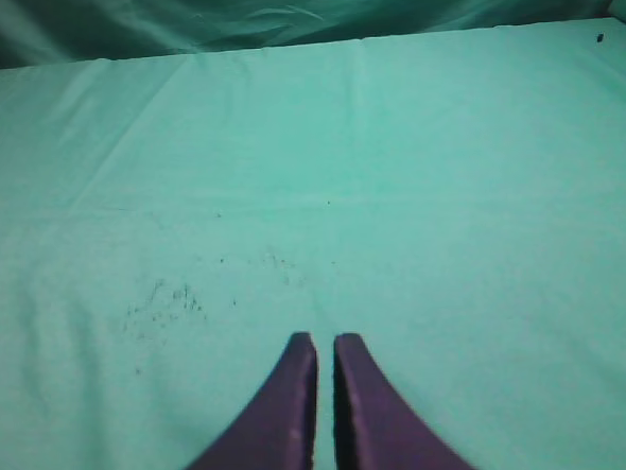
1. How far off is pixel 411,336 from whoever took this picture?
Pixel 411,336 sits about 284 mm away.
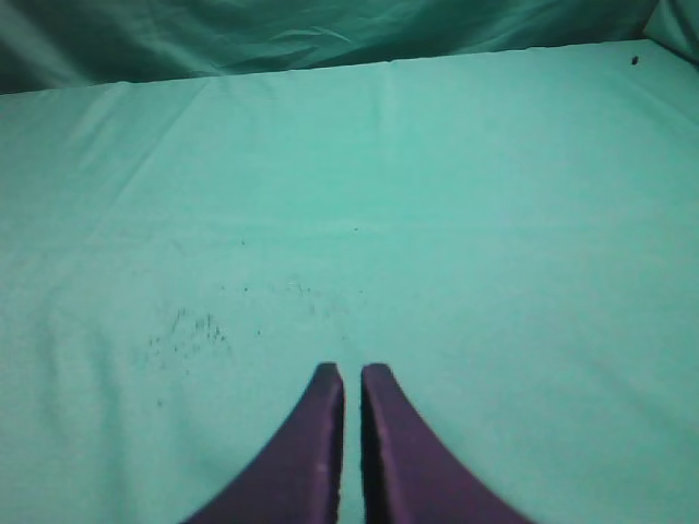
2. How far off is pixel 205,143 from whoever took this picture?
Pixel 205,143 sits about 538 mm away.
